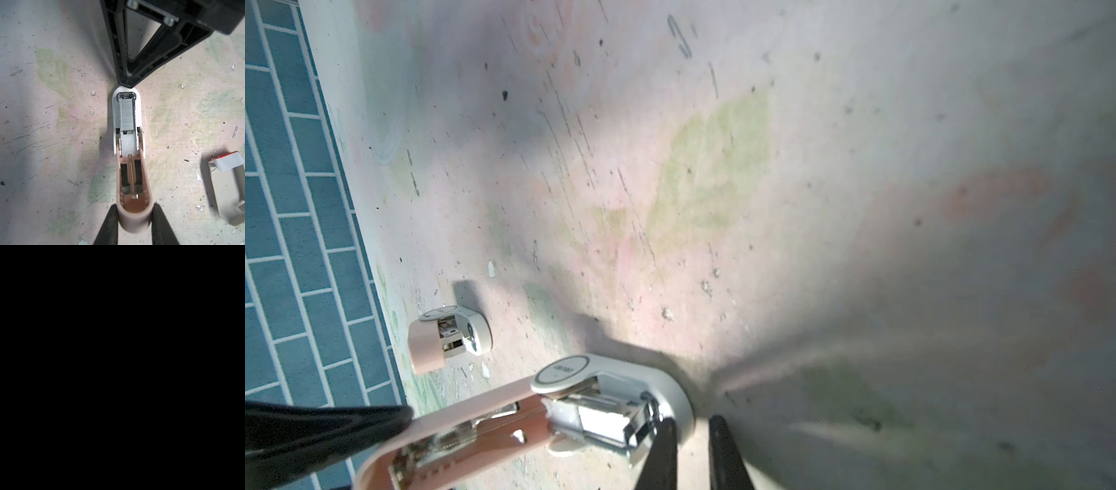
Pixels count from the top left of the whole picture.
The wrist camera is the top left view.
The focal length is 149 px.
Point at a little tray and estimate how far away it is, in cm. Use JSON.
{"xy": [228, 186], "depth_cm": 16.2}
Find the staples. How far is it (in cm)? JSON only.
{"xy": [127, 115], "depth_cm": 13.3}
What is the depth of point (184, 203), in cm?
16.0
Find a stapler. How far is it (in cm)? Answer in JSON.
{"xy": [128, 145], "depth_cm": 12.9}
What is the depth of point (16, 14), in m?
0.140
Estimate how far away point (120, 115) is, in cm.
13.3
